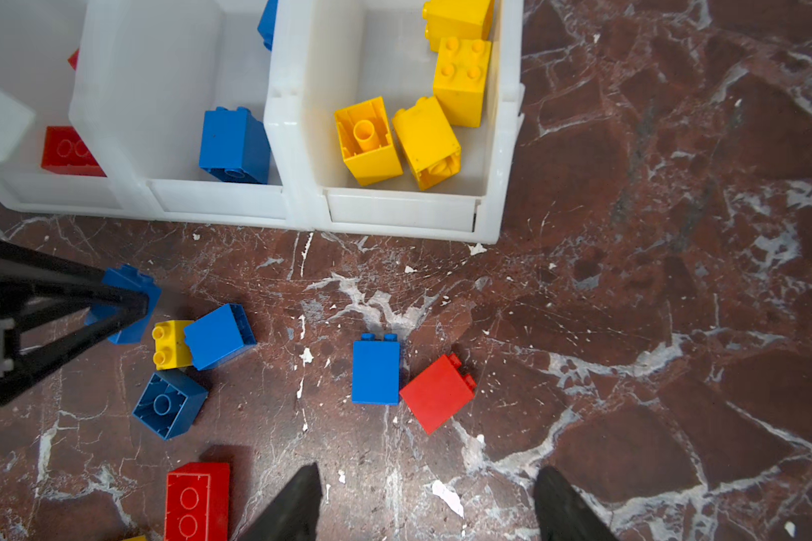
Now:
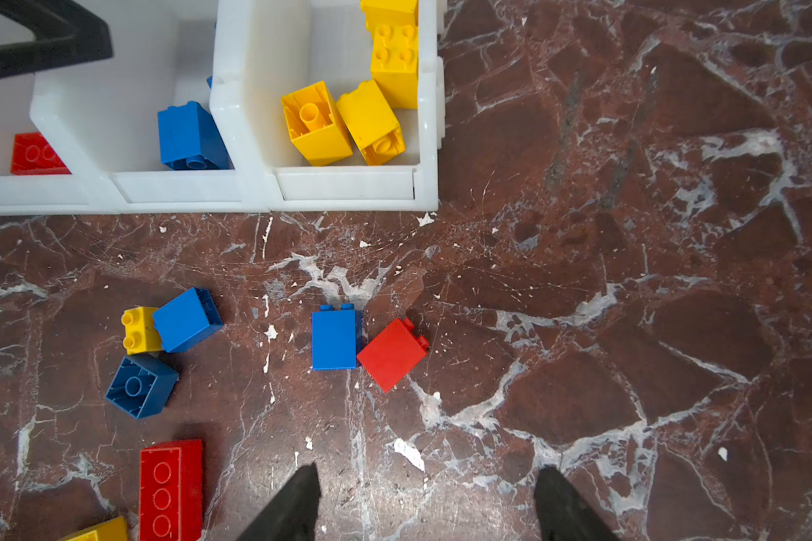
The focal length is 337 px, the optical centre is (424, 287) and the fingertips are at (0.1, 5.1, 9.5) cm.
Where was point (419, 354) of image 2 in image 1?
[466, 395]
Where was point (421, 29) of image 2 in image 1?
[499, 50]
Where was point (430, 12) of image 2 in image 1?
[515, 32]
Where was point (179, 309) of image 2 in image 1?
[212, 325]
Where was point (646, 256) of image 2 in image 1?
[718, 307]
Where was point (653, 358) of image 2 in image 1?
[718, 419]
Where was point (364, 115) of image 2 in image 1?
[422, 135]
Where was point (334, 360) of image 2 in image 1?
[377, 395]
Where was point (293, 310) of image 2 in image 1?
[331, 334]
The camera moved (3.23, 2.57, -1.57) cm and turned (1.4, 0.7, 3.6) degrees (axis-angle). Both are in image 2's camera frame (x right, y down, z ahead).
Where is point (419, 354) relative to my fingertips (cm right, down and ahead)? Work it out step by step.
Same point in image 1: (466, 395)
Lens distortion: small
With the camera's turn undone = (466, 395) rotated by (-1.4, -0.7, -3.6) degrees = (469, 401)
Shift in x = 469 − 419 = 50 px
Pixels from centre = 469 − 424 = 45 px
Depth = (focal length × move right − pixels from centre × move ahead) / shift = (337 × 3.23 − 45 × (-1.57)) / 50 = (1088.51 − (-70.65)) / 50 = 1159.16 / 50 = 23.2 cm
Right of the camera ≈ -0.4 cm
Down from the camera ≈ 4.3 cm
From the fingertips = (right, down, depth) − fingertips = (-0.4, 4.3, 23.2) − (0.1, 5.1, 9.5) = (-0.5, -0.8, 13.7) cm
Would closing now pinch that exact spot? no
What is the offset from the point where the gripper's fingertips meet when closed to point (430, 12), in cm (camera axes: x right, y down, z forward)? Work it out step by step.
Same point in image 1: (515, 32)
Lens distortion: small
With the camera's turn undone = (515, 32) rotated by (-1.4, -0.7, -3.6) degrees = (493, 40)
Shift in x = 493 − 430 = 63 px
Pixels from centre = 493 − 424 = 69 px
Depth = (focal length × move right − pixels from centre × move ahead) / shift = (337 × 3.23 − 69 × (-1.57)) / 63 = (1088.51 − (-108.33)) / 63 = 1196.84 / 63 = 19.0 cm
Right of the camera ≈ 0.3 cm
Down from the camera ≈ -14.5 cm
From the fingertips = (right, down, depth) − fingertips = (0.3, -14.5, 19.0) − (0.1, 5.1, 9.5) = (0.2, -19.6, 9.5) cm
Would closing now pinch that exact spot? no
